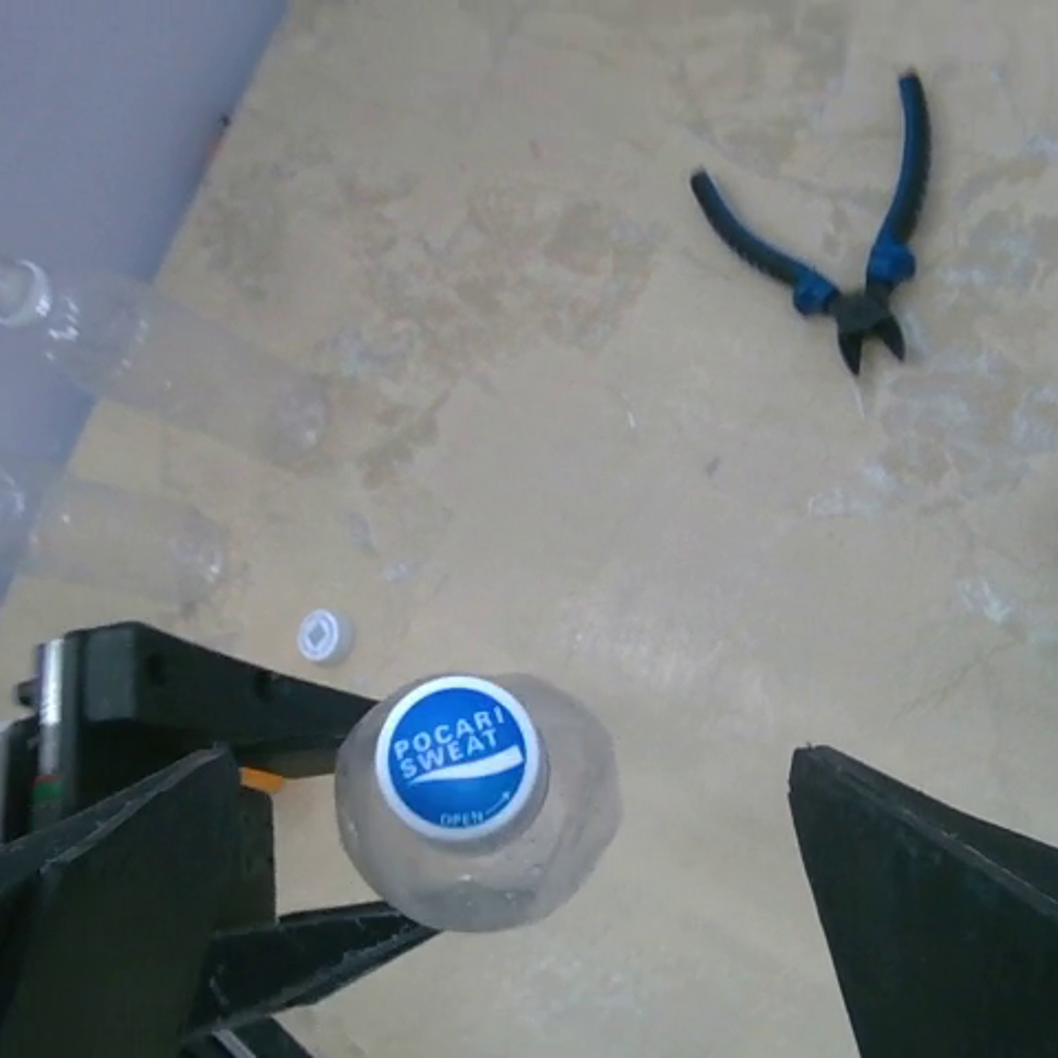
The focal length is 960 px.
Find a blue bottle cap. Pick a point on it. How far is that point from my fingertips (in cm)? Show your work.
Where the fingertips would meet: pixel (512, 776), depth ≈ 14.6 cm
Blue bottle cap: pixel (455, 748), depth ≈ 16.6 cm
Ahead = object depth − fingertip depth = 16.6 − 14.6 = 2.0 cm
Right of the fingertips ≈ -1.0 cm
Down from the fingertips ≈ 0.0 cm
Distance = √(ahead² + right² + down²) = √(2.0² + (-1.0)² + 0.0²) = 2.2 cm
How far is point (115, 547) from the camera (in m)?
0.555
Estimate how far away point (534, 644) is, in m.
0.501
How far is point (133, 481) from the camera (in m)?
0.680
